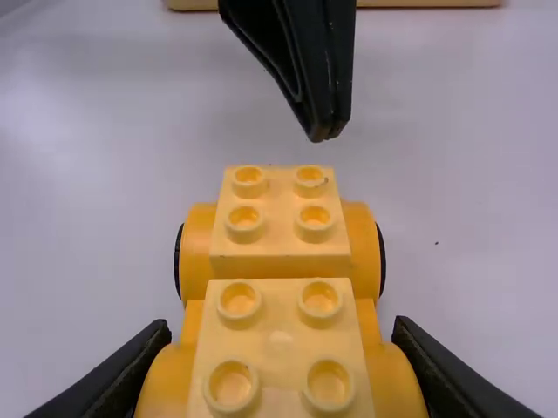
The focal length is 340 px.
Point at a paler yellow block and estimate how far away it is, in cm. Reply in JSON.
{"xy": [280, 353], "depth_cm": 6.7}
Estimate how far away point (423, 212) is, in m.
0.149
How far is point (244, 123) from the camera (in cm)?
20.3
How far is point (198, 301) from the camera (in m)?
0.095
